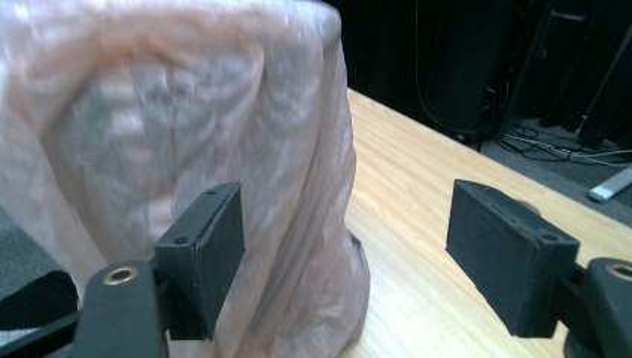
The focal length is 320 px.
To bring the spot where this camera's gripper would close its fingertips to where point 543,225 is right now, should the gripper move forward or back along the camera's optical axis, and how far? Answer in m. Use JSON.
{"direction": "back", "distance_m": 0.041}

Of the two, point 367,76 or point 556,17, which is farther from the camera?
point 367,76

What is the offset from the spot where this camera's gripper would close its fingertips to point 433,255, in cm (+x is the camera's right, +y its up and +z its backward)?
(13.5, -8.4, -27.9)

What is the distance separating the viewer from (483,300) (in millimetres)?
345

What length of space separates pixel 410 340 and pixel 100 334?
12.64 inches

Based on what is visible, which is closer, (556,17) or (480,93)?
(556,17)

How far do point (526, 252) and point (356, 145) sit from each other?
532mm

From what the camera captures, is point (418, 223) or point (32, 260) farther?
point (32, 260)

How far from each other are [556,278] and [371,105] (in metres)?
0.69

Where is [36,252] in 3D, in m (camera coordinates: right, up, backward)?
(-1.083, -0.284, -1.250)

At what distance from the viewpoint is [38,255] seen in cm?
123.8

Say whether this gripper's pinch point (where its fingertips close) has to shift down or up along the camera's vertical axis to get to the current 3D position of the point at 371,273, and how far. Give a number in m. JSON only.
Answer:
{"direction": "down", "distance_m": 0.100}

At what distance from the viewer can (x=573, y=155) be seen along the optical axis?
167.9 centimetres

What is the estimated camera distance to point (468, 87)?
5.349ft

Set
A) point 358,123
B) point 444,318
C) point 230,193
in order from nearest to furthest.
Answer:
point 230,193, point 444,318, point 358,123

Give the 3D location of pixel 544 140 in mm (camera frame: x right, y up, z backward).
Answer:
(1287, 218, -1794)

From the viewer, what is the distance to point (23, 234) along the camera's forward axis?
132.3 cm

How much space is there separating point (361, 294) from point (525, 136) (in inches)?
76.26

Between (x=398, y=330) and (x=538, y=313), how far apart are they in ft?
0.92

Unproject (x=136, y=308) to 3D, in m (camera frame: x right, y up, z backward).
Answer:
(-0.030, -0.021, -0.054)

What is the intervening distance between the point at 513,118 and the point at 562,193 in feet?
1.69

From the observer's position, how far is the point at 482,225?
8.4cm

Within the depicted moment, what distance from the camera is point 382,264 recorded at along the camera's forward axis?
383mm

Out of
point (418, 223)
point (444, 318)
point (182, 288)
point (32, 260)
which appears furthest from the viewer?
point (32, 260)

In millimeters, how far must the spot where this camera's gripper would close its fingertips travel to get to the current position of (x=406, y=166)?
452

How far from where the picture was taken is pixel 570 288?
6.3cm

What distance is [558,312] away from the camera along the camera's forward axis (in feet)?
0.22
